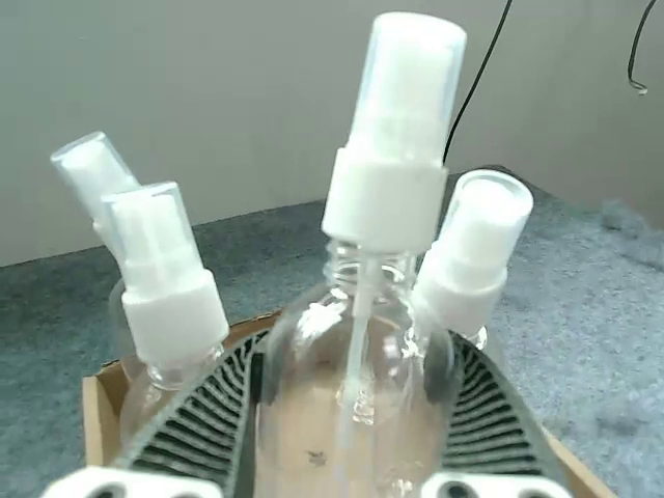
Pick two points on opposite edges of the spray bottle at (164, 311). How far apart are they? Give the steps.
Physical size ~ 2.5 cm
Edge pixels: (125, 314), (222, 307)
Size in pixels = sqrt((222 - 125)**2 + (314 - 307)**2) = 97 px
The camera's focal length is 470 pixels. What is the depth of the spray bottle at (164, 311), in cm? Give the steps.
Distance from the camera = focal length * physical size / size in pixels = 470 * 2.5 / 97 = 12.1 cm
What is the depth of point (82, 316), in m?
0.312
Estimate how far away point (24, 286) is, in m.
0.343
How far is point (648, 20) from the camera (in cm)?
56.8
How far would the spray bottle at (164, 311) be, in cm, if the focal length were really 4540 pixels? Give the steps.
Distance from the camera = focal length * physical size / size in pixels = 4540 * 2.5 / 97 = 117.0 cm
